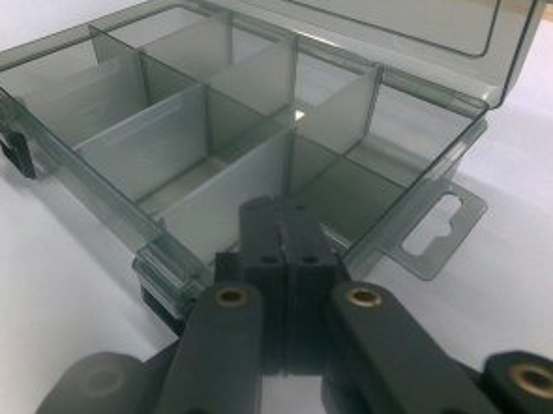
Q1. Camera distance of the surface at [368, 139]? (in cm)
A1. From the lens, the surface at [368, 139] is about 20.7 centimeters away.

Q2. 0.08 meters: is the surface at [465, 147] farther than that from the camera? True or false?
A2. true

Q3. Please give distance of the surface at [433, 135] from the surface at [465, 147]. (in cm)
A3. The direct distance between the surface at [433, 135] and the surface at [465, 147] works out to 3.8 centimeters.

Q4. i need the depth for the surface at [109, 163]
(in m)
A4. The surface at [109, 163] lies at roughly 0.151 meters from the camera.

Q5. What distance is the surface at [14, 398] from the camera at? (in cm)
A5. The camera sees the surface at [14, 398] at a depth of 11.7 centimeters.

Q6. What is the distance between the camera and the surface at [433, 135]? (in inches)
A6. The surface at [433, 135] appears at a camera distance of 7.4 inches.

